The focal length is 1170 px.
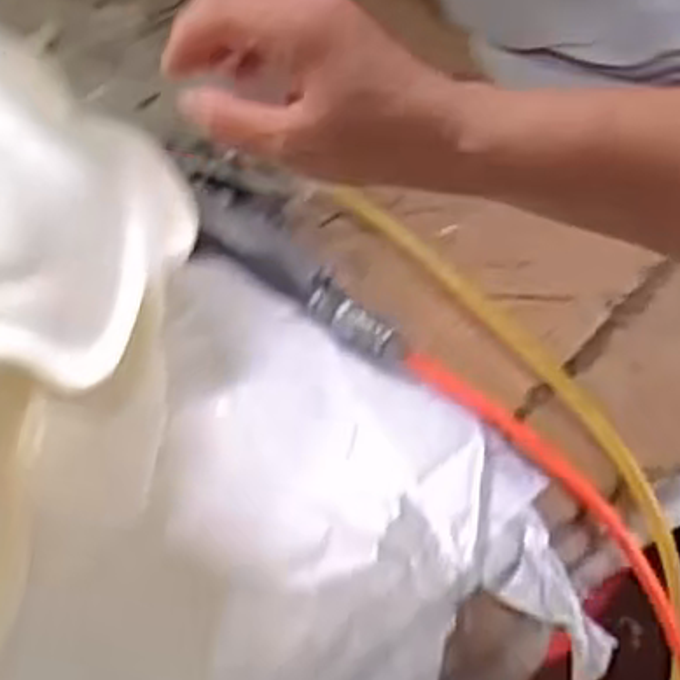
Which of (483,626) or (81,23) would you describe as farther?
(81,23)

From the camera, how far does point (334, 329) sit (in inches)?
28.37

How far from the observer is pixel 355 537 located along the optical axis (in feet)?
2.009

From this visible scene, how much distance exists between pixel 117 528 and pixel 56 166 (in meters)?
0.198

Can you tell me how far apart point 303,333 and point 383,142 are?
291 mm

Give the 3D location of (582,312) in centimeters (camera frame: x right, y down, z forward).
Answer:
(15.1, -2.0, 75.8)

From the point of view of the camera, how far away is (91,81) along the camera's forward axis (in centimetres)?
84.6

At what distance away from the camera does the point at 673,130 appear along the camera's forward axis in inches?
17.86

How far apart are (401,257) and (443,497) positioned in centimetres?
16.1

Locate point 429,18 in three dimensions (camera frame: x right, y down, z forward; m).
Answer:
(0.075, -0.268, 0.965)

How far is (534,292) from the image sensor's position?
0.763m

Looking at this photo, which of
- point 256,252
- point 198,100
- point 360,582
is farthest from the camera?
point 256,252

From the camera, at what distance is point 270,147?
449 mm

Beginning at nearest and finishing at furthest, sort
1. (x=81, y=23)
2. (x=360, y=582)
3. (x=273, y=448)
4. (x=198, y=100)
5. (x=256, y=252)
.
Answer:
(x=198, y=100) < (x=360, y=582) < (x=273, y=448) < (x=256, y=252) < (x=81, y=23)

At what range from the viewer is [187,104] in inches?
18.72

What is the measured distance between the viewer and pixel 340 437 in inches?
26.85

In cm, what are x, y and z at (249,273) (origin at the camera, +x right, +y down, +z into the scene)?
(-5.8, -4.2, 74.5)

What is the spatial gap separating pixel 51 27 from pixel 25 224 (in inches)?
16.59

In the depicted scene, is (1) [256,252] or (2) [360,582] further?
(1) [256,252]

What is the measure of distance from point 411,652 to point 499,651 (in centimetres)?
5.6

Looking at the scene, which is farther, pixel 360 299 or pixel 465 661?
pixel 360 299

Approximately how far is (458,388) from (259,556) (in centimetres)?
16.8

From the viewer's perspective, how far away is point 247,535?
24.53 inches
